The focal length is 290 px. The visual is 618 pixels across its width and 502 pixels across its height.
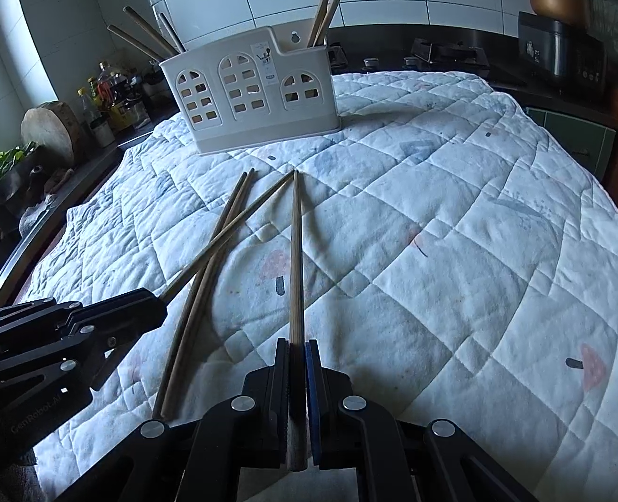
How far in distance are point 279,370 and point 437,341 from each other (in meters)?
0.084

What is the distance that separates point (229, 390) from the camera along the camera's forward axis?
0.132 meters

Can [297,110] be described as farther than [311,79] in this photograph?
Yes

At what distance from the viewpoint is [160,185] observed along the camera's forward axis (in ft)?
1.056

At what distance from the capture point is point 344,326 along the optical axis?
14.8 centimetres

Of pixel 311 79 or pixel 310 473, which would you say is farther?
pixel 311 79

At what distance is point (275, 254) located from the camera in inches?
7.66

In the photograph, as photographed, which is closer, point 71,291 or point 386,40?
point 71,291

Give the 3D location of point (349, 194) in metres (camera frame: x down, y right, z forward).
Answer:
(-0.045, 0.032, 0.229)

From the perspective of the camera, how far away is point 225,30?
877 mm

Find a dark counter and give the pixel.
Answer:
[506, 76]

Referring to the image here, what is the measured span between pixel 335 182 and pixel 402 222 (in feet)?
0.248

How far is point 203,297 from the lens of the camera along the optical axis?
17.5 centimetres

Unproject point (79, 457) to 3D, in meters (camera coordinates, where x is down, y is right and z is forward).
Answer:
(0.128, -0.145, 0.103)

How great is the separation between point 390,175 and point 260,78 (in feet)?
0.581

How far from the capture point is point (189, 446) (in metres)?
0.060

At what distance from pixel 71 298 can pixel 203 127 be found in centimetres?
25.1

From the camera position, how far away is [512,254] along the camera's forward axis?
158 millimetres
